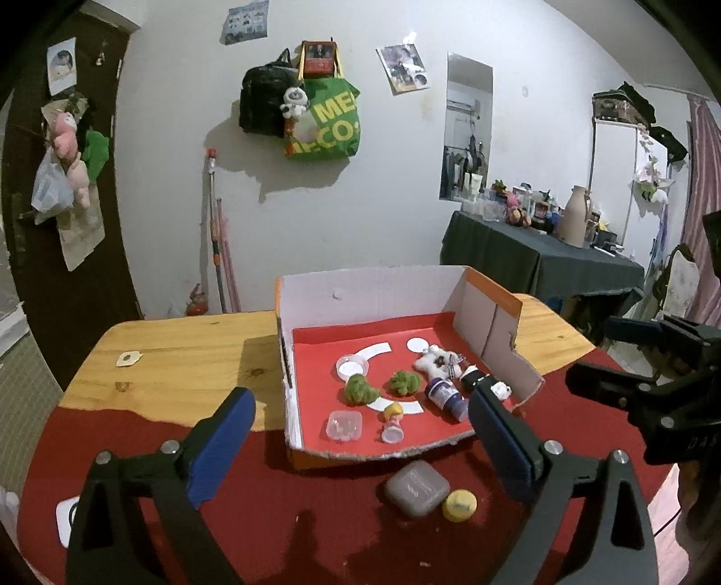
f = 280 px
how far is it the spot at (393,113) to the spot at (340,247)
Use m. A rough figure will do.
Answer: Roughly 0.75 m.
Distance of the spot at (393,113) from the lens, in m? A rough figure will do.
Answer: Roughly 1.07 m.
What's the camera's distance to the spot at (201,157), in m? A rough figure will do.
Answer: Roughly 1.01 m.
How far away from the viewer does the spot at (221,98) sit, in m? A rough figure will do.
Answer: Roughly 0.88 m.
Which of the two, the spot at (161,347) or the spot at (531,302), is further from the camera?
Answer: The spot at (531,302).
